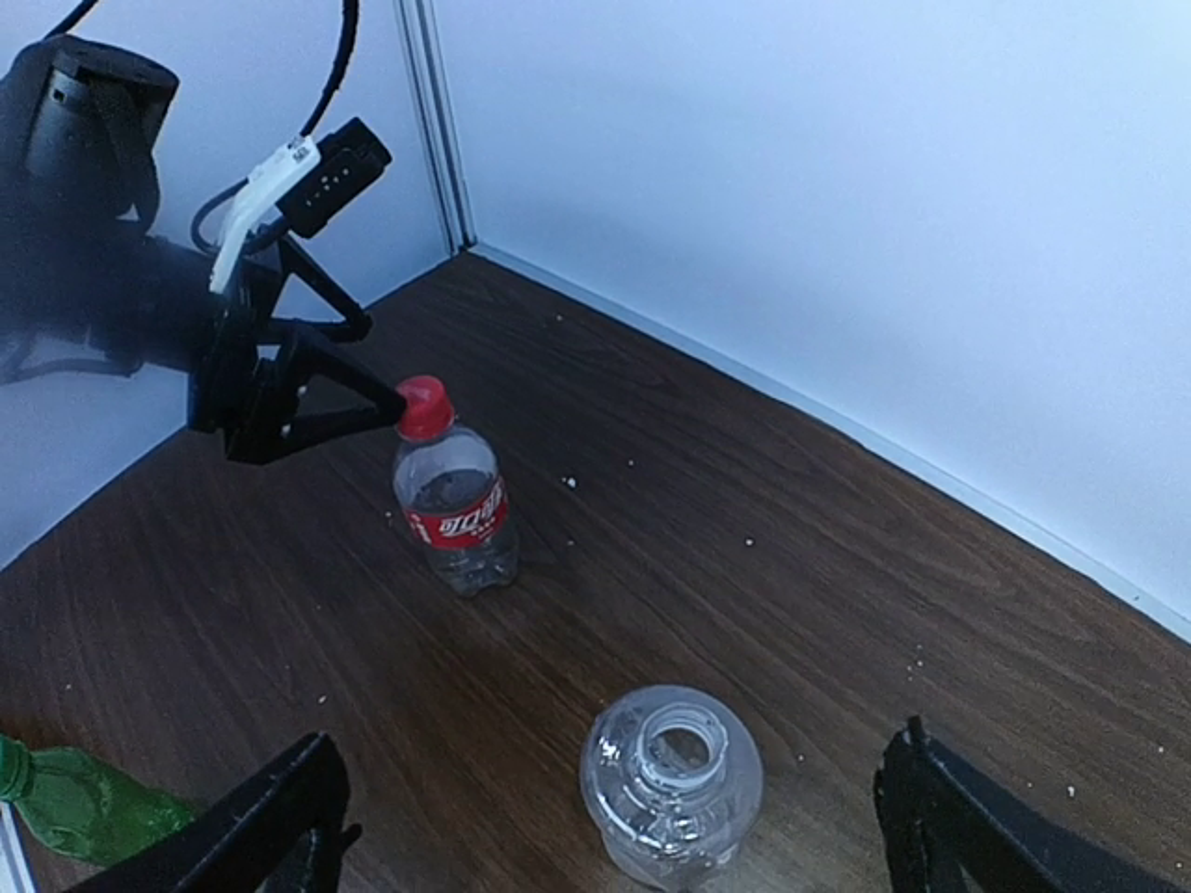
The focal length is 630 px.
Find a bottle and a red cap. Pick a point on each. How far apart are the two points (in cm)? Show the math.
Bottle: at (449, 484), depth ≈ 33.3 cm
Red cap: at (428, 417), depth ≈ 30.5 cm
Gap across the image ≈ 3.5 cm
Depth gap = 33.3 - 30.5 = 2.8 cm
Total distance = √(gap across the image² + depth gap²) = √(3.5² + 2.8²) = 4.5 cm
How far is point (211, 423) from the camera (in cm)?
23.7
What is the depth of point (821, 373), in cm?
50.7
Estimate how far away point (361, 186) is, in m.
0.242
